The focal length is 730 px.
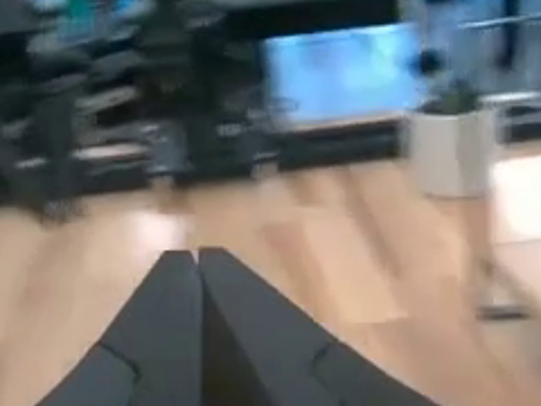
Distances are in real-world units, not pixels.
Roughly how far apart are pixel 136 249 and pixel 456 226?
0.260m

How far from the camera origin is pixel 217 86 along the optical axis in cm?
74.4

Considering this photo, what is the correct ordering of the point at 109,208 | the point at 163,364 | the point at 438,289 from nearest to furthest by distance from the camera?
1. the point at 163,364
2. the point at 438,289
3. the point at 109,208

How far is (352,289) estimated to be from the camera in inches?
21.11

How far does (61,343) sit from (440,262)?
0.277m

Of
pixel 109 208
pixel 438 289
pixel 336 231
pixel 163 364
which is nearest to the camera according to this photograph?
pixel 163 364

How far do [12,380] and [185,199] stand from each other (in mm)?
311

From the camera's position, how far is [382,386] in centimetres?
7.1

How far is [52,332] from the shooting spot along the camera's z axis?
0.503m

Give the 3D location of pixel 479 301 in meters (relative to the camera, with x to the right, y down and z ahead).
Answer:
(0.130, 0.062, 0.512)

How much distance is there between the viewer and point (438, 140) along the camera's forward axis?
2.179 feet

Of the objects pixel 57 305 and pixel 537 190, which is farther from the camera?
pixel 537 190

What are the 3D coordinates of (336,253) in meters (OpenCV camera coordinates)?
(0.048, 0.039, 0.592)

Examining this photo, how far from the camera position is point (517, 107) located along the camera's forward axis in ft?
2.750

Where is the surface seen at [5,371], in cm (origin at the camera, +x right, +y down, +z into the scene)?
(-17.2, 11.0, 46.1)

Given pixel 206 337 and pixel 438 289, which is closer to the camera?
pixel 206 337

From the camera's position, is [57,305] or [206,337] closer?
[206,337]

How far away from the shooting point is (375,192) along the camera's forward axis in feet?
2.297

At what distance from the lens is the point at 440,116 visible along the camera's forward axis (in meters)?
0.667

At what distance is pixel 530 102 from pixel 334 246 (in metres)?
0.363

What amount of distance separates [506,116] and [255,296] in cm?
77.7

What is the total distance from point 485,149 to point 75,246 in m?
0.362

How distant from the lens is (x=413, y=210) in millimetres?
655
